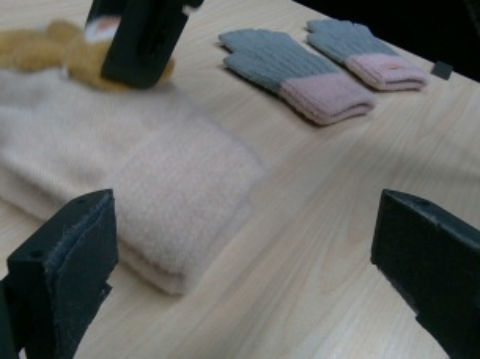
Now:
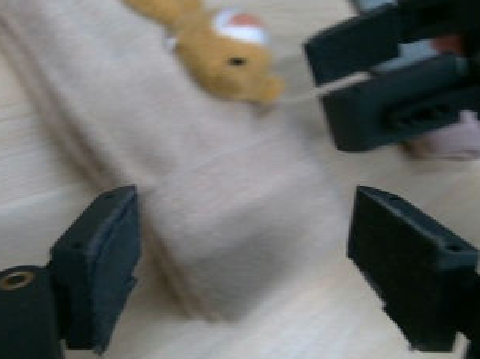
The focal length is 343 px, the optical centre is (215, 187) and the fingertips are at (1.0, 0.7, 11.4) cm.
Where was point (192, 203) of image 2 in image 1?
[125, 195]
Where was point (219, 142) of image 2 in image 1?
[132, 141]
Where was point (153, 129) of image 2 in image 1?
[77, 152]
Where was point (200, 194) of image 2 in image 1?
[129, 187]
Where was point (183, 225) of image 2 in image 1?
[124, 214]
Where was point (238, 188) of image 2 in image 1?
[160, 170]
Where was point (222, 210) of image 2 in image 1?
[151, 192]
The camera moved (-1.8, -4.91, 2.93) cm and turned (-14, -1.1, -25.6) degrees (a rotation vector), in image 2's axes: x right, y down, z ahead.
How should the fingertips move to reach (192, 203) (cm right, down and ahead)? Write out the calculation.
Match in image 1: (125, 195)
Lens distortion: small
Without the rotation = (125, 195) rotated by (14, 1.1, 25.6) degrees = (153, 73)
Shift in y = 73 - 203 = -130 px
Pixels from centre = 73 - 187 = -114 px
Depth = (focal length * move down - pixels from centre * move ahead) / shift = (343 * (-4.91) - (-114) * 2.93) / (-130) = (-1684.13 - (-334.02)) / (-130) = -1350.11 / (-130) = 10.4 cm
Right of the camera = (x - centre x) * depth / focal length = (192 - 215) * 10.4 / 343 = -0.7 cm
Down from the camera = (y - centre y) * depth / focal length = (203 - 187) * 10.4 / 343 = 0.5 cm
Offset = (right, down, depth) - fingertips = (-0.7, 0.5, 10.4) - (1.0, 0.7, 11.4) = (-1.7, -0.2, -1.0) cm
Between the fingers? yes
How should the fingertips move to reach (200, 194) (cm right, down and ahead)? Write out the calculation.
Match in image 1: (129, 187)
Lens distortion: small
Without the rotation = (129, 187) rotated by (14, 1.1, 25.6) degrees = (160, 67)
Shift in y = 67 - 194 = -127 px
Pixels from centre = 67 - 187 = -120 px
Depth = (focal length * move down - pixels from centre * move ahead) / shift = (343 * (-4.91) - (-120) * 2.93) / (-127) = (-1684.13 - (-351.6)) / (-127) = -1332.53 / (-127) = 10.5 cm
Right of the camera = (x - centre x) * depth / focal length = (200 - 215) * 10.5 / 343 = -0.5 cm
Down from the camera = (y - centre y) * depth / focal length = (194 - 187) * 10.5 / 343 = 0.2 cm
Offset = (right, down, depth) - fingertips = (-0.5, 0.2, 10.5) - (1.0, 0.7, 11.4) = (-1.5, -0.5, -0.9) cm
Between the fingers? yes
